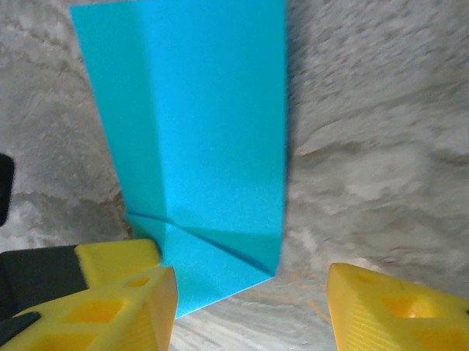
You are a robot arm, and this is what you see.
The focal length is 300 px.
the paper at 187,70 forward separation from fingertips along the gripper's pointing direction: 4.7 cm.
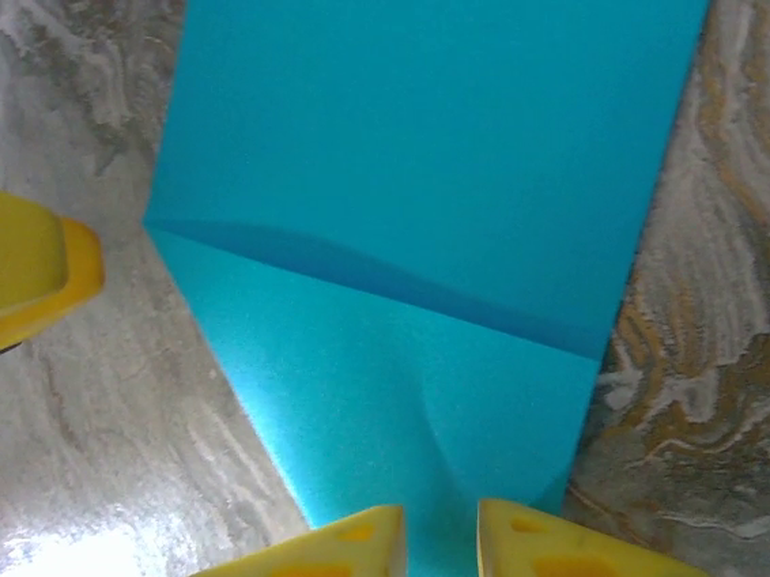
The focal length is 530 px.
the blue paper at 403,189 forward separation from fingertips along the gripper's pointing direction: 3.3 cm.
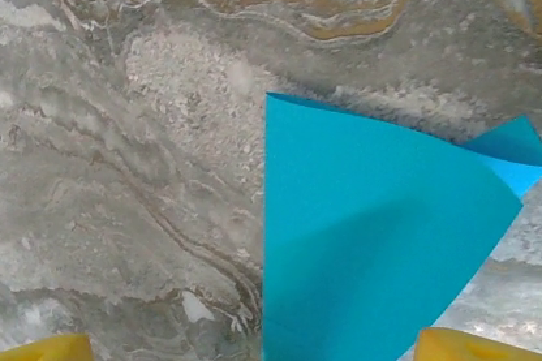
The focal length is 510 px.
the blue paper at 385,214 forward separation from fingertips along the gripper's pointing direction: 6.6 cm.
